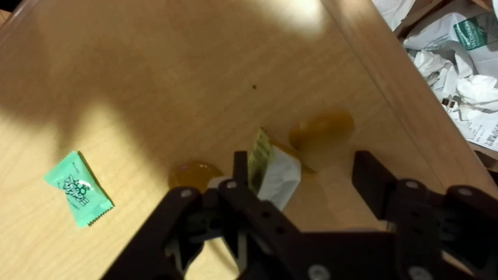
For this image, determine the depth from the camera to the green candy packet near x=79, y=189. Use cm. 23 cm
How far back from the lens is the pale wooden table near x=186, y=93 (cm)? 20 cm
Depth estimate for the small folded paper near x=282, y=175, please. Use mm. 161 mm
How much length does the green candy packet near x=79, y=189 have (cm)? 6 cm
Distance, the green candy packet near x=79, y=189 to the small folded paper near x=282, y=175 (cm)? 17 cm
